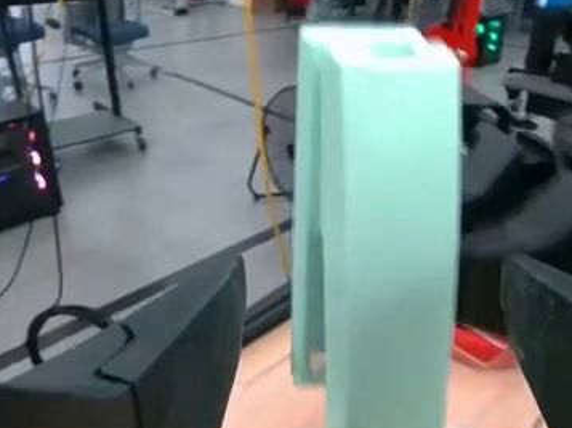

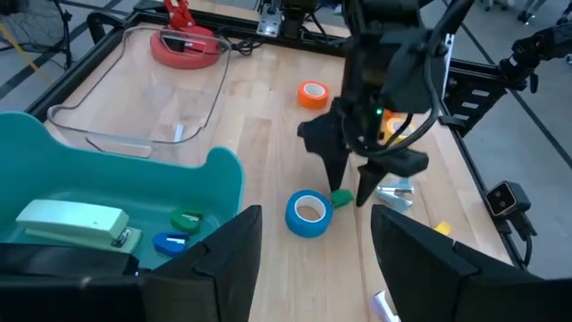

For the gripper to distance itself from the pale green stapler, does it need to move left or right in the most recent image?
right
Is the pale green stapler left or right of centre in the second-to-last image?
right
